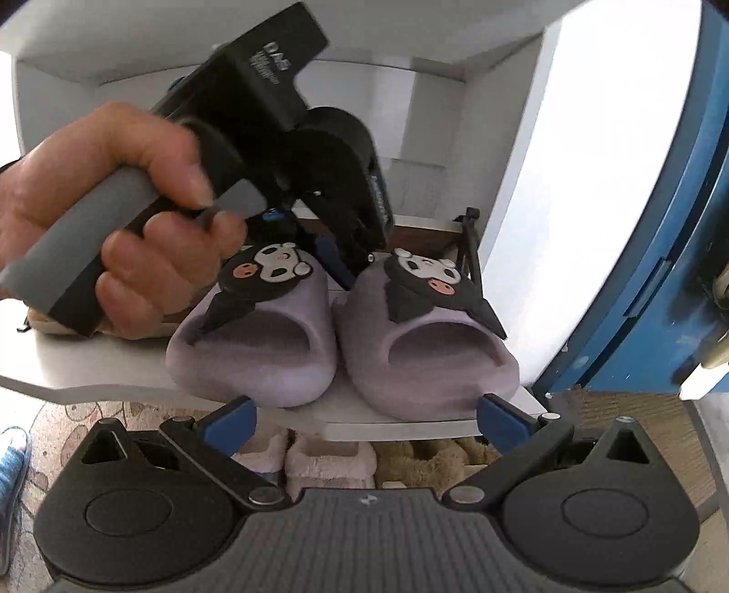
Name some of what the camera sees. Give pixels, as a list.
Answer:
- blue door [661,228]

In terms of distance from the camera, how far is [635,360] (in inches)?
19.48

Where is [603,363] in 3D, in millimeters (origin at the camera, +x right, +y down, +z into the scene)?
(431, 89, 507)

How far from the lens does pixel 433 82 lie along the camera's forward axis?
0.31 metres

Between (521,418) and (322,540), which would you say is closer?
(322,540)

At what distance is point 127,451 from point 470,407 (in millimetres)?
139

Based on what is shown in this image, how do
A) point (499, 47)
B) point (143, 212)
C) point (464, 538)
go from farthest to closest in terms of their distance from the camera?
point (499, 47), point (143, 212), point (464, 538)

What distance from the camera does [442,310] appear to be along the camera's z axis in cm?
16.5

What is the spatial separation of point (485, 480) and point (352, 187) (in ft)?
0.41

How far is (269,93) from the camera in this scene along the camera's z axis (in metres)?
0.10

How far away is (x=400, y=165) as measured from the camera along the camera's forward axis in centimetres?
39.6

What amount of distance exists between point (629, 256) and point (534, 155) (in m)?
0.24

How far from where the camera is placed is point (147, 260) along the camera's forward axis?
0.10m

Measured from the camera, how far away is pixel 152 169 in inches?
3.56

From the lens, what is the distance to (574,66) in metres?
0.18

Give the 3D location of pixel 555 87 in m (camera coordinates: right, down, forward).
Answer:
(0.149, -0.181, 0.195)

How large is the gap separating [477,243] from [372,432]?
0.21 meters

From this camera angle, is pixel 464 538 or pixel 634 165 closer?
pixel 464 538
